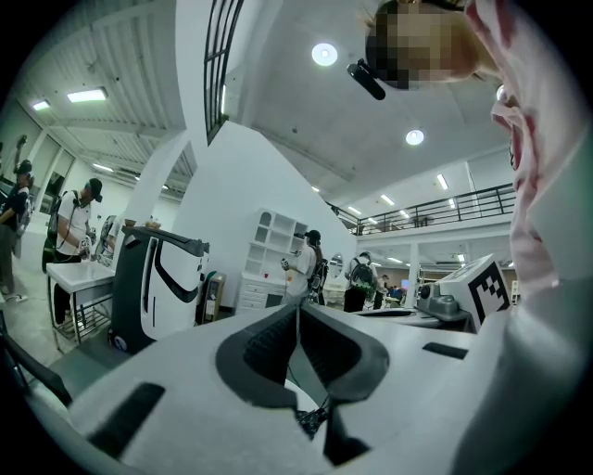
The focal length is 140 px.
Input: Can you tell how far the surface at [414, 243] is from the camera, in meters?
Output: 3.52 m.
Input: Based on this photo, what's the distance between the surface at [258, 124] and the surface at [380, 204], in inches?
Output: 300 in.
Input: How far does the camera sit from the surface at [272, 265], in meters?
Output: 2.40 m.
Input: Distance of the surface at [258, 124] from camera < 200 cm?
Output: No.
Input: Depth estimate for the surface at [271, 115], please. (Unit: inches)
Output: 171 in.
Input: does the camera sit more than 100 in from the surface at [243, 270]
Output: No.
